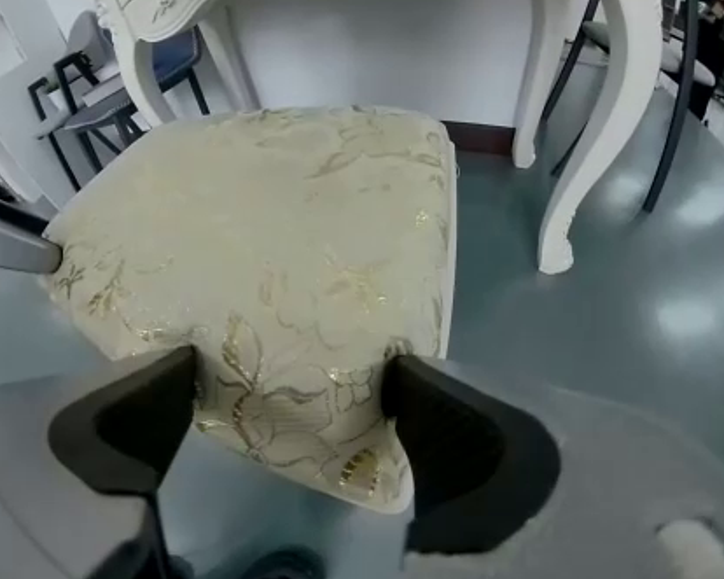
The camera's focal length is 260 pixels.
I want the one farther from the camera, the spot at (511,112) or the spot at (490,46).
The spot at (511,112).
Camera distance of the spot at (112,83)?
Roughly 14.8 inches.
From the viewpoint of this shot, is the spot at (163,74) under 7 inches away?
No.
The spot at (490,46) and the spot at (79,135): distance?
Roughly 49.8 inches.
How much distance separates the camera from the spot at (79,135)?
Roughly 16.9 inches.
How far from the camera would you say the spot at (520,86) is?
Roughly 23.4 inches.
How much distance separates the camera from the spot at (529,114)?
Roughly 23.5 inches.
